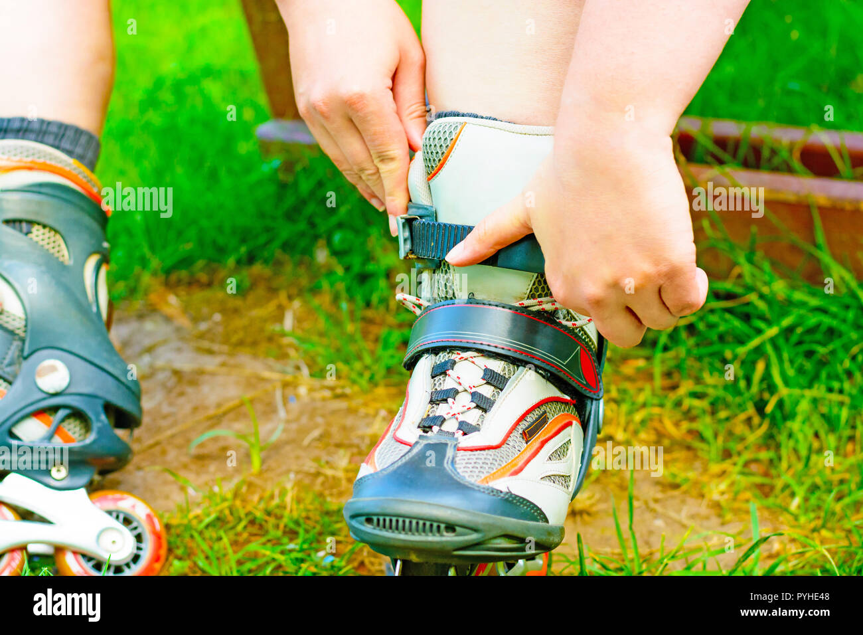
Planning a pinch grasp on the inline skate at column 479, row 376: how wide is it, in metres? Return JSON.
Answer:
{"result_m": 0.111}
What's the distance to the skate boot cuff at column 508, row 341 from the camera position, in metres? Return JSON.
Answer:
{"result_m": 0.663}
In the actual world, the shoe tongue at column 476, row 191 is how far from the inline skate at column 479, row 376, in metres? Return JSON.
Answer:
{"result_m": 0.111}
